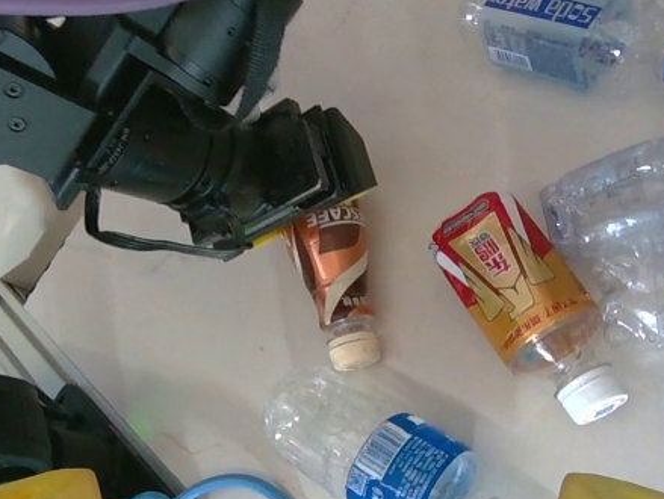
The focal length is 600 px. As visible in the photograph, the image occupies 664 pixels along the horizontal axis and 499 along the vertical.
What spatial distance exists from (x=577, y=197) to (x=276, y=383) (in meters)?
0.237

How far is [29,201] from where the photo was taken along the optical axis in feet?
2.183

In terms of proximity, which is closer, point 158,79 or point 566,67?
point 158,79

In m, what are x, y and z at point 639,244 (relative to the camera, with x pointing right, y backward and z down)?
(0.156, -0.304, -0.002)

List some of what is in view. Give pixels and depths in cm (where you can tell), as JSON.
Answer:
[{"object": "clear blue-labelled bottle", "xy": [410, 477]}, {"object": "red-orange bottle", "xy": [508, 292], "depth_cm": 31.3}]

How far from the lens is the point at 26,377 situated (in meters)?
0.573

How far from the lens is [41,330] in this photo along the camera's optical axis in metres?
0.592

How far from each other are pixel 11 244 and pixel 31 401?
332 mm

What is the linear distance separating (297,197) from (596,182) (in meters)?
0.163

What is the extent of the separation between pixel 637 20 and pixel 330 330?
26.0 centimetres

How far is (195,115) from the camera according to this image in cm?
28.0

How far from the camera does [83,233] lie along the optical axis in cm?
62.3

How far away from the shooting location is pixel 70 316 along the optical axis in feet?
1.898

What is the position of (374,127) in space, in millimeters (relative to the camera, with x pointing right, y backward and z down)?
(34, -485, -97)

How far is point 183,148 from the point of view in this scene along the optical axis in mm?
285

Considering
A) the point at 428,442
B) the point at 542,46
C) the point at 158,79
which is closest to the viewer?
the point at 158,79

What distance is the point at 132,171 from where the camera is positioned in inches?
10.62
